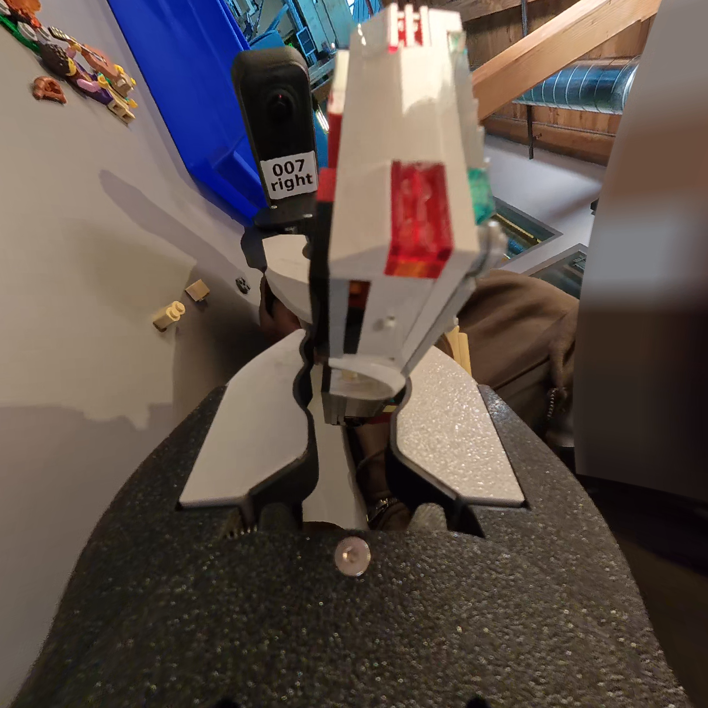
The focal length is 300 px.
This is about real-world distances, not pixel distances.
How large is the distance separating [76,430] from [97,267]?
0.276 feet

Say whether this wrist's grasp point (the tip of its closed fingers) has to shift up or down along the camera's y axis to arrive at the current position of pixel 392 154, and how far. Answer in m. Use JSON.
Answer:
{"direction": "up", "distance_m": 0.021}

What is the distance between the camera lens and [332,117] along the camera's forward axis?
0.180 ft

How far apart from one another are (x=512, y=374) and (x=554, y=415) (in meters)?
0.055

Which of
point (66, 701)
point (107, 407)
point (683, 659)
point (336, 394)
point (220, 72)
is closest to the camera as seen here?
point (66, 701)

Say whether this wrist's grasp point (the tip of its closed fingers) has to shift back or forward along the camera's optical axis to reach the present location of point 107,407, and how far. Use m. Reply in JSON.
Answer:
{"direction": "back", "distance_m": 0.026}

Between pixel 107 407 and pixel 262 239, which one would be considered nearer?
pixel 107 407

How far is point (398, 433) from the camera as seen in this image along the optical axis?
0.252ft

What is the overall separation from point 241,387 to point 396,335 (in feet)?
0.181

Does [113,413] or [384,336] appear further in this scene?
[113,413]

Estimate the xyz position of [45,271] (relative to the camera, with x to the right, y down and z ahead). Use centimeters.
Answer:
(-12.5, -3.3, 12.1)

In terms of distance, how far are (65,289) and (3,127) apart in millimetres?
83

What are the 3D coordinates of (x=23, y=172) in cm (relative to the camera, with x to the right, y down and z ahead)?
(-14.7, -8.1, 13.2)

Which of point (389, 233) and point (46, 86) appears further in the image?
point (46, 86)

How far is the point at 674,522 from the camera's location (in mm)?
188

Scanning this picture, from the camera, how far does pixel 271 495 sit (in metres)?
0.066

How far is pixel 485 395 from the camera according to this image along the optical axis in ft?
0.290

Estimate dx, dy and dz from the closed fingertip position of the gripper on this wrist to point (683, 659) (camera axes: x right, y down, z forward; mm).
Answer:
(174, 170, 12)

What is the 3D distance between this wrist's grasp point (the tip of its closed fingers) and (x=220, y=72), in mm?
303

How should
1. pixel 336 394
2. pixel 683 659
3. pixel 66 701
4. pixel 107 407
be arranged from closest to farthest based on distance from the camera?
1. pixel 66 701
2. pixel 336 394
3. pixel 107 407
4. pixel 683 659

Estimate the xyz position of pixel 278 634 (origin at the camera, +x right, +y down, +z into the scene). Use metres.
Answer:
(-0.011, 0.039, 0.041)

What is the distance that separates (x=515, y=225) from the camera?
3.007 metres

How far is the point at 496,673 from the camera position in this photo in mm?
38

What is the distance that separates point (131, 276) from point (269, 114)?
129 mm

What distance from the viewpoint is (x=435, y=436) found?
0.076 metres

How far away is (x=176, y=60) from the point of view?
0.285 meters

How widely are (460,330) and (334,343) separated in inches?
12.52
